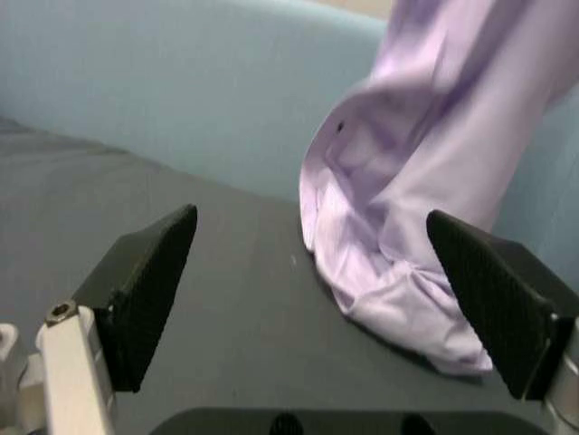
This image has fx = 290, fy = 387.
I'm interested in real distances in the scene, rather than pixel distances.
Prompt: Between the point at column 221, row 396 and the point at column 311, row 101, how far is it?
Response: About 56.7 centimeters.

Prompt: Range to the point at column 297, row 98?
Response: About 71.8 centimeters.

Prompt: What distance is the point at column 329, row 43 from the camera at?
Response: About 68.4 centimeters.

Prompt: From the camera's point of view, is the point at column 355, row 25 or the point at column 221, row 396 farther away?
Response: The point at column 355, row 25.

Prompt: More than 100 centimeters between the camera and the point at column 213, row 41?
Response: Nope.

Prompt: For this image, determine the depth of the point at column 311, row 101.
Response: About 71.6 centimeters.

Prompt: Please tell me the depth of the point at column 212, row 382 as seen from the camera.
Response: About 29.4 centimeters.

